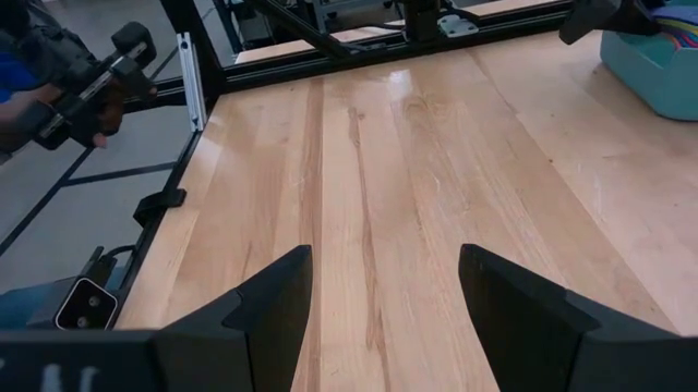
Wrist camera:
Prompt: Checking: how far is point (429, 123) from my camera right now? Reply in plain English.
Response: Point (429, 123) is at a depth of 42.3 centimeters.

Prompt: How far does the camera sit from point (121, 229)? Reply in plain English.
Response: From where the picture was taken, point (121, 229) is about 168.1 centimeters away.

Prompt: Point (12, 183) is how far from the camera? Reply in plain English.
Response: The estimated depth of point (12, 183) from the camera is 220.9 centimeters.

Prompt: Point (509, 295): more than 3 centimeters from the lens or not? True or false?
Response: true

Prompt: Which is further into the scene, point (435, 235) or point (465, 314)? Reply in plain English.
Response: Measured from the camera, the farther of point (435, 235) and point (465, 314) is point (435, 235).

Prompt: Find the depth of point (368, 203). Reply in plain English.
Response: Point (368, 203) appears at a camera distance of 34.7 centimeters.

